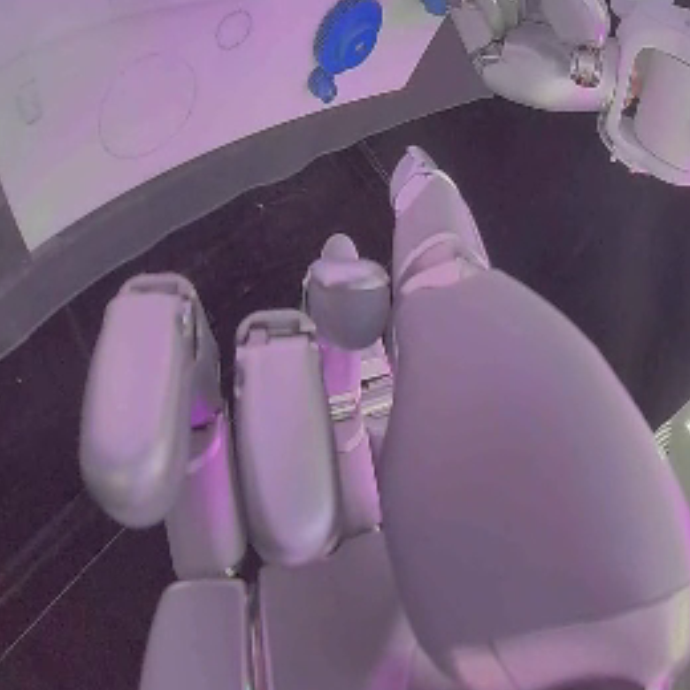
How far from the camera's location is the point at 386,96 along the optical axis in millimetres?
380

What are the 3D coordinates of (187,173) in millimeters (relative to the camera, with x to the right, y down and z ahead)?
(-127, -101, 258)

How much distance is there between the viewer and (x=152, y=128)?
0.196 metres

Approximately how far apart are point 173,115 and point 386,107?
285 mm

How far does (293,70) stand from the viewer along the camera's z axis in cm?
24.7

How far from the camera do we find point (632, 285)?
0.796 meters

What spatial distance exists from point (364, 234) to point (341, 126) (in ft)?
1.929

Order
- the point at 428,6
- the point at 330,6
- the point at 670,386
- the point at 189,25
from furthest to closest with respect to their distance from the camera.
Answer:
the point at 670,386, the point at 428,6, the point at 330,6, the point at 189,25

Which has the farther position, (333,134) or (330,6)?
(333,134)

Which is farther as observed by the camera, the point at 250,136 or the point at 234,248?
the point at 234,248

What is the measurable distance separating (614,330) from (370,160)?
863mm

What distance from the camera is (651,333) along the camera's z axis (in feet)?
2.627

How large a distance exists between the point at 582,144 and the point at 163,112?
99.8 centimetres

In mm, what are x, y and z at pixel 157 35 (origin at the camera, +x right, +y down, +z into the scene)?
(-106, -121, 150)

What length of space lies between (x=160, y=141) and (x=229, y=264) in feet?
2.044

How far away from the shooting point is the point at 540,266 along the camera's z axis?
0.925m

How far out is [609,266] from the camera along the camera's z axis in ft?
2.692

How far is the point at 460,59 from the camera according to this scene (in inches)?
16.47

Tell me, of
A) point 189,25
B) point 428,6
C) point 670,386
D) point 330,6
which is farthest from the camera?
point 670,386

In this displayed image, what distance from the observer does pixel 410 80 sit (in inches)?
15.19

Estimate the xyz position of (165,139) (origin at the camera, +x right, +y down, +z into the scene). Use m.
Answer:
(-0.124, -0.103, 0.212)

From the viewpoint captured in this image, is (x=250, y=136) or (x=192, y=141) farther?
(x=250, y=136)

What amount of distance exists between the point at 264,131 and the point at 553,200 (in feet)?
2.891
